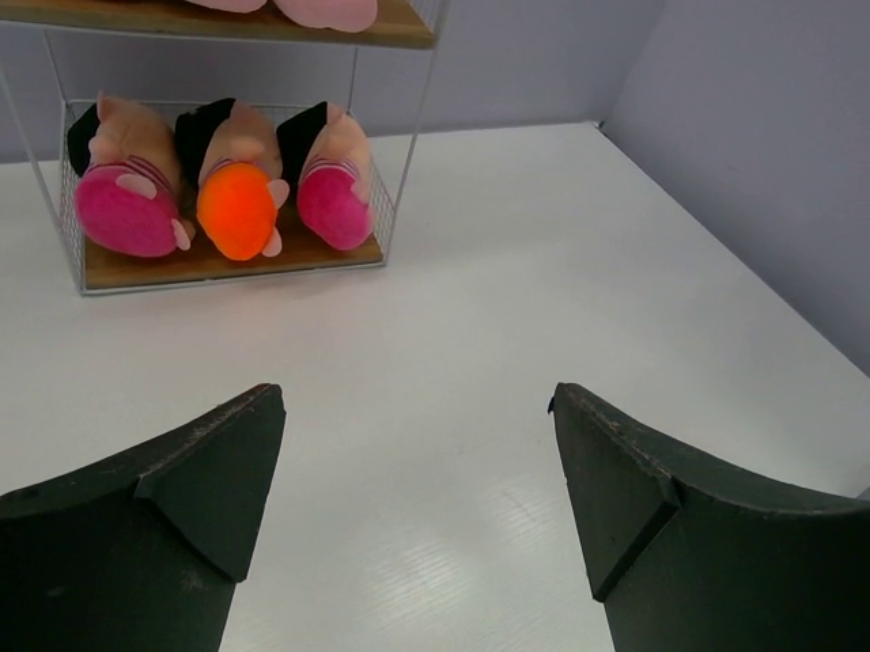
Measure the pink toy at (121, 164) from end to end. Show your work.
True size ≈ 15.6 cm
Opposite edges: (107, 97), (142, 257)
Apparent size = sqrt((142 - 107)^2 + (257 - 97)^2) = 164 px
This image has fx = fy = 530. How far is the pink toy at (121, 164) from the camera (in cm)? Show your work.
Distance = focal length * true size / apparent size = 530 * 15.6 / 164 = 50.4 cm
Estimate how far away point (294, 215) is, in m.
0.595
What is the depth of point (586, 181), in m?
0.840
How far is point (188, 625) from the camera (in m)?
0.094
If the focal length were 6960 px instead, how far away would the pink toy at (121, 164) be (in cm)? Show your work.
Distance = focal length * true size / apparent size = 6960 * 15.6 / 164 = 662.0 cm
